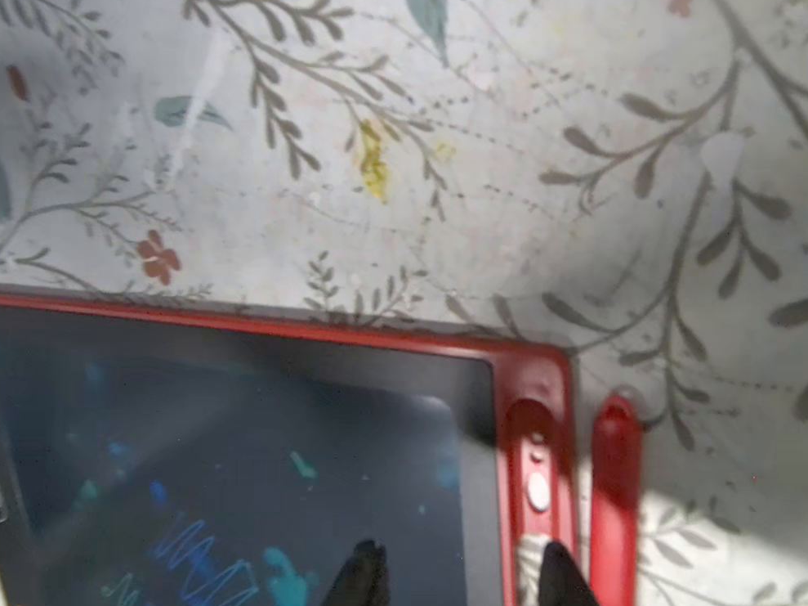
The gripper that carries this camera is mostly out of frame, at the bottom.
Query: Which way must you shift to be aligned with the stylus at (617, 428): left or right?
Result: right
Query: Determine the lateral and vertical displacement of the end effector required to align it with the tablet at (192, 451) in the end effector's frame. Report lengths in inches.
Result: left by 3.0 in / down by 0.9 in
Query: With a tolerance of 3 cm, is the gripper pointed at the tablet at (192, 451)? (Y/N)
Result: N
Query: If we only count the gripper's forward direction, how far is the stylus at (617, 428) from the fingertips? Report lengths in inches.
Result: 0.7 in
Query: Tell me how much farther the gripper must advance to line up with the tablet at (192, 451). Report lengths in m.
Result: 0.050 m
